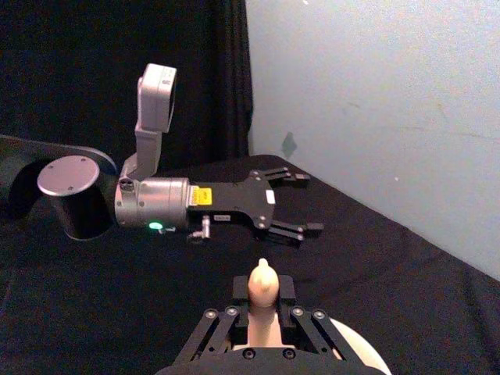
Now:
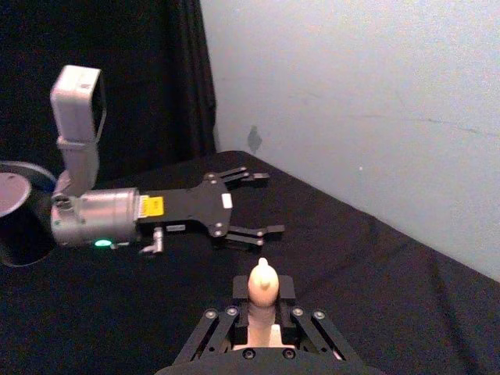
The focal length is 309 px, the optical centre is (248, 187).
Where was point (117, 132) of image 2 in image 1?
hidden
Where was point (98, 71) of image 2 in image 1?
[175, 70]
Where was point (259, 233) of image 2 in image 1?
[300, 229]
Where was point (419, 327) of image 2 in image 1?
[451, 337]
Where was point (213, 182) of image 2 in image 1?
[258, 179]
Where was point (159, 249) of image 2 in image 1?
[207, 235]
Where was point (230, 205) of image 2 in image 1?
[273, 201]
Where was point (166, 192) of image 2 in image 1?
[215, 184]
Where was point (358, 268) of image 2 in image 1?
[389, 275]
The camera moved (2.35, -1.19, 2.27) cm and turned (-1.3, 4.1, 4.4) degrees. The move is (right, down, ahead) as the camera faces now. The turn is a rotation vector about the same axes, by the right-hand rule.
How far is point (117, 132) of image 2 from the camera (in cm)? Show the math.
In image 1: hidden, so can't triangulate
Depth by eye: about 87.0 cm
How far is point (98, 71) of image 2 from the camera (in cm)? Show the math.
In image 1: (175, 70)
Lens distortion: small
With the camera's turn undone = (175, 70) rotated by (1.3, -4.1, -4.4) degrees = (141, 66)
Parallax in x = 141 - 98 = 43 px
Pixels from centre = 141 - 248 = -107 px
Depth = (focal length * move right - pixels from centre * move ahead) / parallax = (309 * 2.35 - (-107) * 2.27) / 43 = (726.15 - (-242.89)) / 43 = 969.04 / 43 = 22.5 cm
